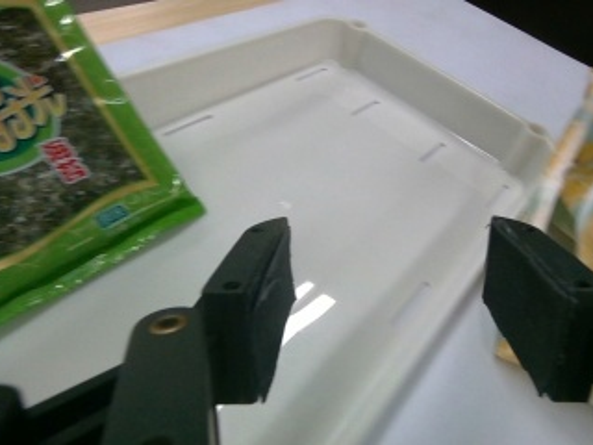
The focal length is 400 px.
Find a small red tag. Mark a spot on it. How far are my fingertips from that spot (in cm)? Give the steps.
Where the fingertips would meet: pixel (385, 249), depth ~ 11.4 cm
Small red tag: pixel (62, 162), depth ~ 17.4 cm
Forward = object depth - fingertip depth = 17.4 - 11.4 = 6.0 cm
Right of the fingertips ~ -13.5 cm
Down from the fingertips ~ -3.4 cm
Straight-line distance = sqrt(forward**2 + right**2 + down**2) = sqrt(6.0**2 + (-13.5)**2 + (-3.4)**2) = 15.2 cm
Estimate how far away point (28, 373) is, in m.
0.147
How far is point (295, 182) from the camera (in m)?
0.241
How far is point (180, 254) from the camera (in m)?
0.193
